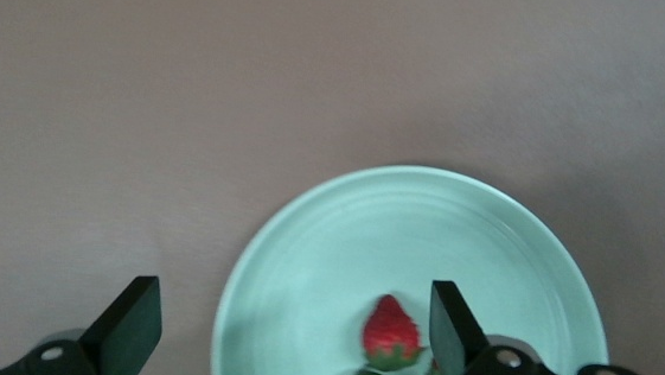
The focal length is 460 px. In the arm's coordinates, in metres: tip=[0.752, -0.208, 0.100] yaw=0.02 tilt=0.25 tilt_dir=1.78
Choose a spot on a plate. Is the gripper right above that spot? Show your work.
Plate: pixel (299, 259)
Spot straight below the gripper: (315, 268)
Error right in the picture: about -0.009 m
Error up in the picture: about 0.005 m
Picture right, in the arm's axes = (cos(yaw), sin(yaw)) = (cos(0.02), sin(0.02)) = (1.000, 0.020)
Picture up, in the arm's axes = (-sin(yaw), cos(yaw)) = (-0.020, 1.000)
Move = error right * picture right + error up * picture up = -0.009 * (1.000, 0.020) + 0.005 * (-0.020, 1.000) = (-0.009, 0.005) m
Goal = tip + move = (0.752, -0.208) + (-0.009, 0.005) = (0.743, -0.203) m
Length of the move = sqrt((-0.009)^2 + 0.005^2) = 0.010 m
Lined up (within 0.02 m)? 0.010 < 0.02, so yes
